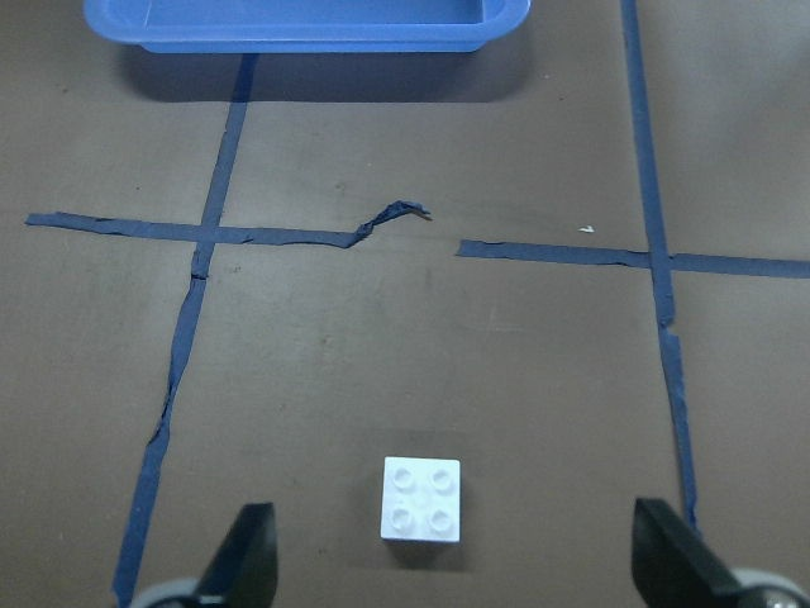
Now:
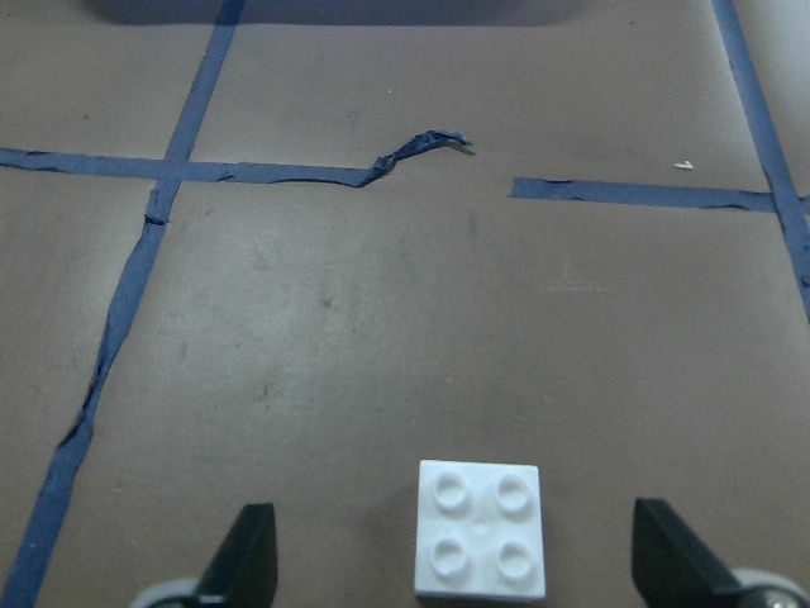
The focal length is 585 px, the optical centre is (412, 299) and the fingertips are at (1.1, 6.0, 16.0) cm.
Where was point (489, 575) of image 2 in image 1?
[425, 529]
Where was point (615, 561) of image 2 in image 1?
[508, 519]
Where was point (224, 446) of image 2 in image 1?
[258, 443]
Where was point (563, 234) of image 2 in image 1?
[493, 286]
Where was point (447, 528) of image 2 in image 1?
[400, 499]
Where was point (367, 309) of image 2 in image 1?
[352, 345]
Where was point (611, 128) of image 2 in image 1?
[536, 197]
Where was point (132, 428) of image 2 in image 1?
[196, 432]
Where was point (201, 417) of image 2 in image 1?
[242, 423]
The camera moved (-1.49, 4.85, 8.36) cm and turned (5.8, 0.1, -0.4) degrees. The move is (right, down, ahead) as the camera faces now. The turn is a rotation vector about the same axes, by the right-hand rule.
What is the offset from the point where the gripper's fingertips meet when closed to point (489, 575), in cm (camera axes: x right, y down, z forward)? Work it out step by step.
Match in image 1: (425, 529)
Lens distortion: small
Without the rotation = (425, 529) rotated by (-5.8, -0.1, 0.4) degrees = (423, 601)
Disparity in x = 423 - 489 = -66 px
Pixels from centre = 423 - 412 = 11 px
Depth = (focal length × move right - pixels from centre × move ahead) / disparity = (585 × (-1.49) - 11 × 8.36) / (-66) = (-871.65 - 91.96) / (-66) = -963.61 / (-66) = 14.6 cm
Right of the camera = (x - centre x) × depth / focal length = (489 - 412) × 14.6 / 585 = 1.9 cm
Down from the camera = (y - centre y) × depth / focal length = (575 - 299) × 14.6 / 585 = 6.9 cm
Offset = (right, down, depth) - fingertips = (1.9, 6.9, 14.6) - (1.1, 6.0, 16.0) = (0.8, 0.9, -1.4) cm
Between the fingers? yes
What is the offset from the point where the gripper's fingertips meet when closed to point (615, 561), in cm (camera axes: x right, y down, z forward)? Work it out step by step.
Match in image 1: (508, 519)
Lens distortion: small
Without the rotation = (508, 519) rotated by (-5.8, -0.1, 0.4) degrees = (509, 590)
Disparity in x = 509 - 615 = -106 px
Pixels from centre = 509 - 412 = 97 px
Depth = (focal length × move right - pixels from centre × move ahead) / disparity = (585 × (-1.49) - 97 × 8.36) / (-106) = (-871.65 - 810.92) / (-106) = -1682.57 / (-106) = 15.9 cm
Right of the camera = (x - centre x) × depth / focal length = (615 - 412) × 15.9 / 585 = 5.5 cm
Down from the camera = (y - centre y) × depth / focal length = (561 - 299) × 15.9 / 585 = 7.1 cm
Offset = (right, down, depth) - fingertips = (5.5, 7.1, 15.9) - (1.1, 6.0, 16.0) = (4.4, 1.1, -0.1) cm
Between the fingers? maybe
